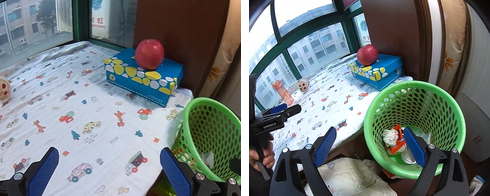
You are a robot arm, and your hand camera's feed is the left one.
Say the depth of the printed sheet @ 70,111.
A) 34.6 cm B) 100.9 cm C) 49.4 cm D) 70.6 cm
A)
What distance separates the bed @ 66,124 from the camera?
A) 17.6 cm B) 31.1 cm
B)
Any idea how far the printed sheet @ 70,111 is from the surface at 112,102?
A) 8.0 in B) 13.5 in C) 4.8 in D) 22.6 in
C)
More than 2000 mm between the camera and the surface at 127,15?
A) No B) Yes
A)
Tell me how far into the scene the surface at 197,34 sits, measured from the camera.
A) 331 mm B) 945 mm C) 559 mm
A)
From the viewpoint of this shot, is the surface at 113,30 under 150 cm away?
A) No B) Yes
B)
